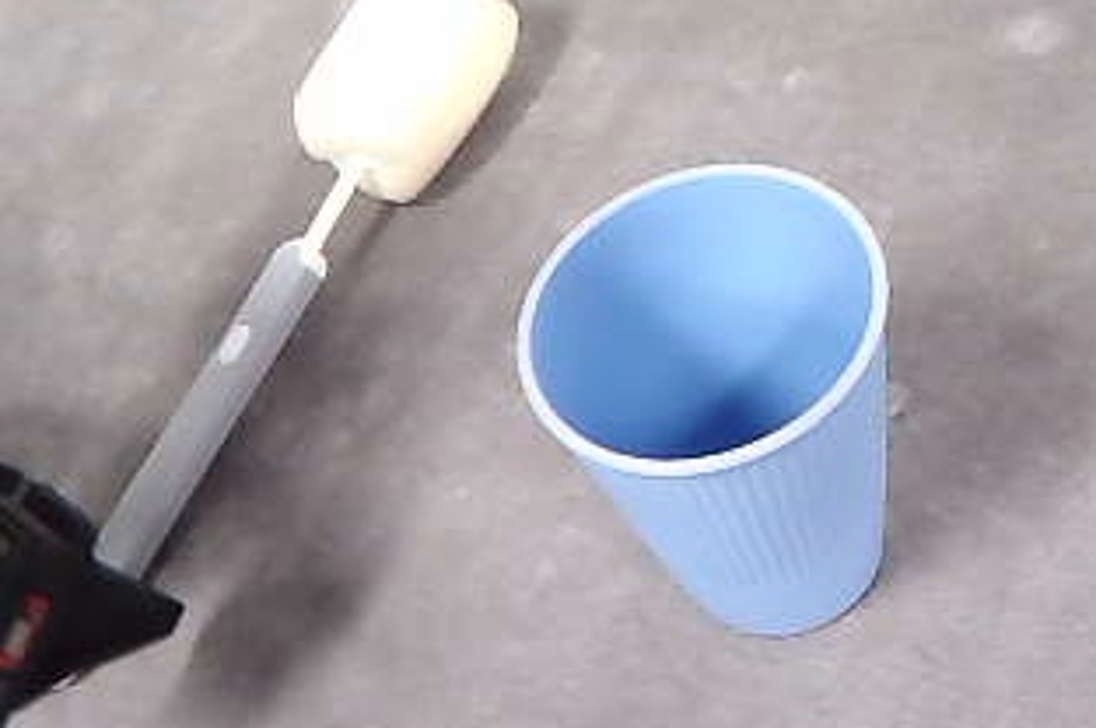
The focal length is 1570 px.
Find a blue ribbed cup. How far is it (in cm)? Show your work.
Pixel: (698, 334)
Endpoints: (698, 598), (706, 168)
Size in pixels = √((706 − 698)² + (598 − 168)²) = 430 px
True size ≈ 10.5 cm
Depth = focal length × true size ÷ size in pixels = 1570 × 10.5 ÷ 430 = 38.3 cm
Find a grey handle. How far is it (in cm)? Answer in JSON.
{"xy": [155, 502], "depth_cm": 49.6}
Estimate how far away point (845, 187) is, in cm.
48.6
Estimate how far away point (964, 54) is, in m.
0.498
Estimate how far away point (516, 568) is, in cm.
45.3
